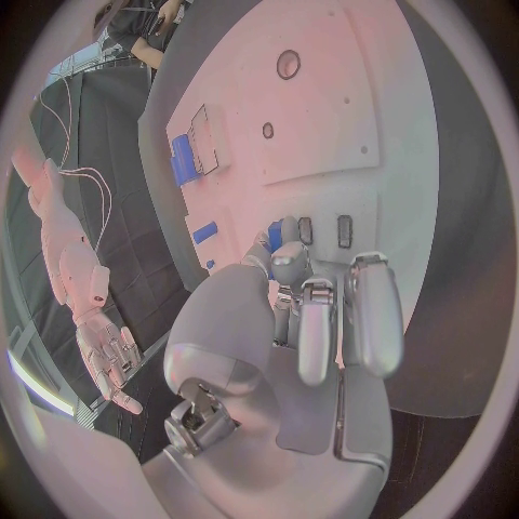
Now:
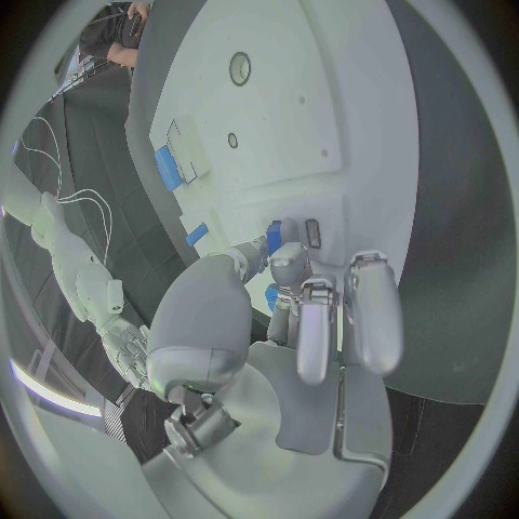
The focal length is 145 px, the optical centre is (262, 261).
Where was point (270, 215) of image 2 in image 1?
[296, 212]
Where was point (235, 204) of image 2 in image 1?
[255, 202]
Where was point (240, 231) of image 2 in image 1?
[256, 233]
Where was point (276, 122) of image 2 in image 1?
[319, 117]
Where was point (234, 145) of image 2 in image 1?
[268, 135]
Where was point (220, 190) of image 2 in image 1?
[239, 186]
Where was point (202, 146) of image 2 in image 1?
[228, 138]
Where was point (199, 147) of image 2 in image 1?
[225, 138]
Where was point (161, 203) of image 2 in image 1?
[164, 204]
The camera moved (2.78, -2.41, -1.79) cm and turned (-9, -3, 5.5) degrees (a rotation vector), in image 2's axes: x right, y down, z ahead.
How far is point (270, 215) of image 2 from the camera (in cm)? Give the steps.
Same point in image 1: (296, 212)
Lens distortion: too large to triangulate
Estimated depth ≈ 14.1 cm
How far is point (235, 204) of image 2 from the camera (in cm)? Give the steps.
Same point in image 1: (255, 202)
Lens distortion: too large to triangulate
Estimated depth ≈ 17.3 cm
